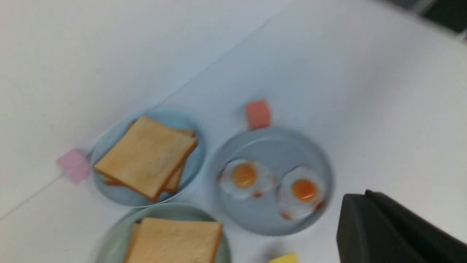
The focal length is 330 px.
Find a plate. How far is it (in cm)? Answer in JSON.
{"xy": [174, 211], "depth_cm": 49.5}
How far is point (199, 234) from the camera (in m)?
0.435
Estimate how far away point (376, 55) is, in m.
0.687
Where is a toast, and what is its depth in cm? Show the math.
Pixel: (150, 153)
Edge pixels: (124, 185), (166, 126)
Size in pixels = sqrt((166 - 124)**2 + (185 - 126)**2) = 72 px
Actual size ~ 11.6 cm
Distance from the camera = focal length * actual size / size in pixels = 330 * 11.6 / 72 = 53.2 cm
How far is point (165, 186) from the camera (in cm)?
50.4
